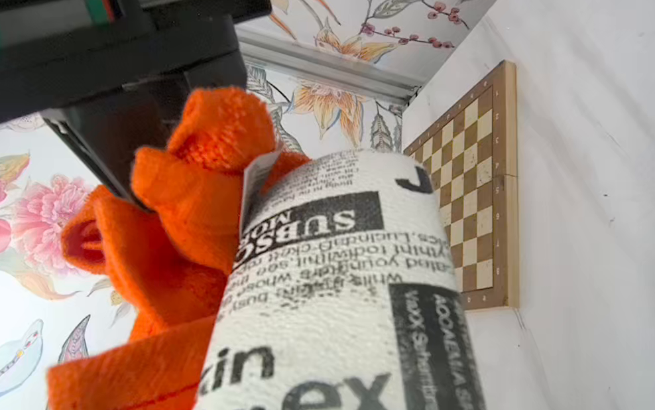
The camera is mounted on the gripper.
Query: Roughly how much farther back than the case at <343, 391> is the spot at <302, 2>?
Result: My estimate is 60.8 cm.
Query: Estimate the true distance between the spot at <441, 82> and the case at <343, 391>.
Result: Roughly 61.1 cm.
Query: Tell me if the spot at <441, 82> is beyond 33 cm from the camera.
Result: Yes.
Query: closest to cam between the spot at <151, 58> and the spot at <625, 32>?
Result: The spot at <151, 58> is closest.
